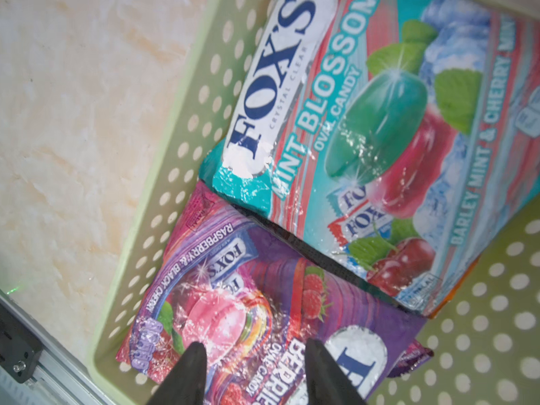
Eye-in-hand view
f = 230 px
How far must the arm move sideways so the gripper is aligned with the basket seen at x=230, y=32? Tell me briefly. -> 15 mm to the left.
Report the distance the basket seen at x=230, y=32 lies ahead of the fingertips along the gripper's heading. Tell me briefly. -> 85 mm.
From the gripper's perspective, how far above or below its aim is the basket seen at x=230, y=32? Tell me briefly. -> It's 115 mm up.
